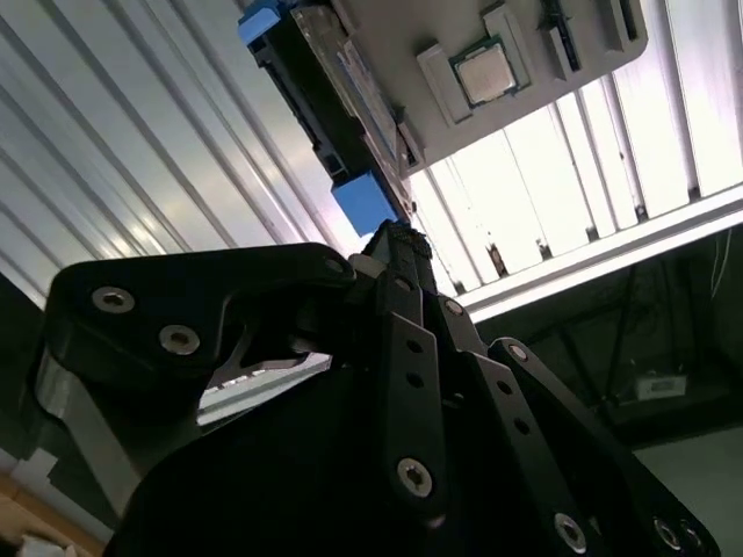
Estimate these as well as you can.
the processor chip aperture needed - 3.2 centimeters.
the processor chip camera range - 30.5 centimeters.
